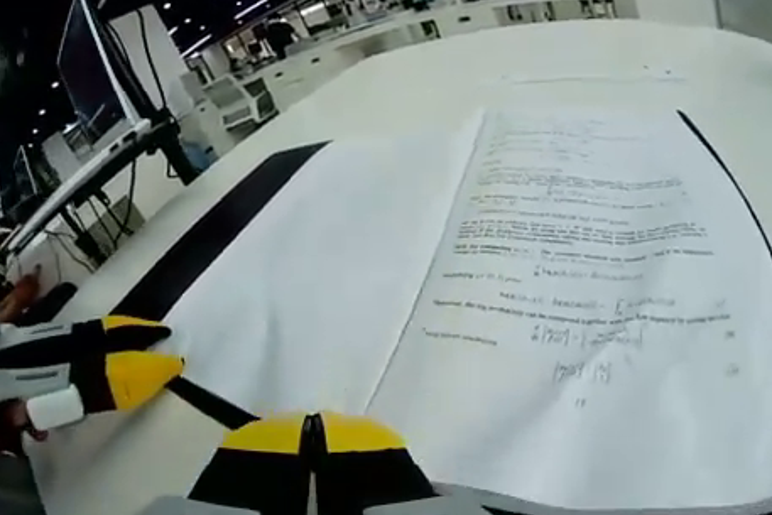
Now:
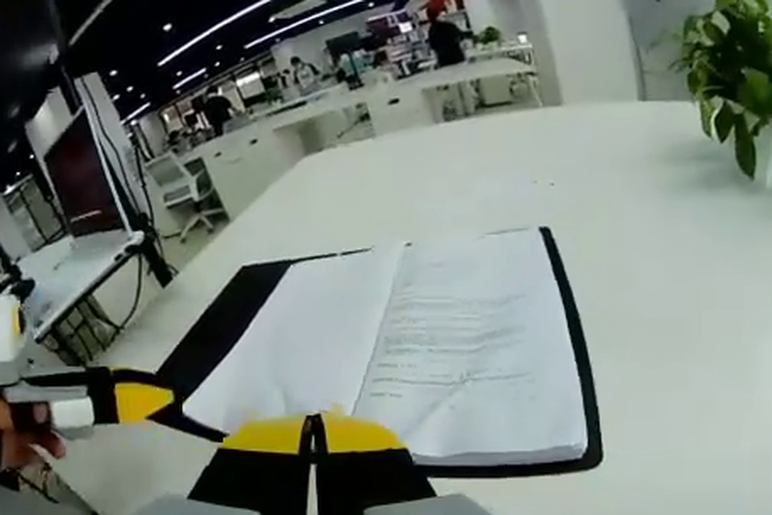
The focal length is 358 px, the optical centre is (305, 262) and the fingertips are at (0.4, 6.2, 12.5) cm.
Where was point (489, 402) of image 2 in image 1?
[674, 375]
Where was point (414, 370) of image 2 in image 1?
[517, 289]
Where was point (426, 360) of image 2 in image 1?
[538, 271]
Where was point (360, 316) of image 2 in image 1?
[420, 199]
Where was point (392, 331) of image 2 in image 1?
[472, 215]
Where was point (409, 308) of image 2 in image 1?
[498, 182]
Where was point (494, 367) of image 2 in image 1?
[661, 297]
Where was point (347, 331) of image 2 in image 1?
[394, 217]
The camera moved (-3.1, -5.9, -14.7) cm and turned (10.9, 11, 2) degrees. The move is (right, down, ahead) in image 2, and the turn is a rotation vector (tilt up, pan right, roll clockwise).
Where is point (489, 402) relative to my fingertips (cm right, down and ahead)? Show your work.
Same point in image 1: (674, 375)
Lens distortion: too large to triangulate
Estimated depth ~ 22.5 cm
Right of the camera ~ 13.6 cm
Down from the camera ~ 10.4 cm
Offset = (right, down, depth) - fingertips = (13.6, 10.4, 22.5) - (0.4, 6.2, 12.5) = (13.2, 4.2, 10.0) cm
Between the fingers? no
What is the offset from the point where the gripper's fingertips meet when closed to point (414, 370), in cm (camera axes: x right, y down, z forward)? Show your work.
Same point in image 1: (517, 289)
Lens distortion: too large to triangulate
Estimated depth ~ 28.4 cm
Right of the camera ~ 9.3 cm
Down from the camera ~ 9.2 cm
Offset = (right, down, depth) - fingertips = (9.3, 9.2, 28.4) - (0.4, 6.2, 12.5) = (8.9, 3.0, 15.9) cm
Between the fingers? no
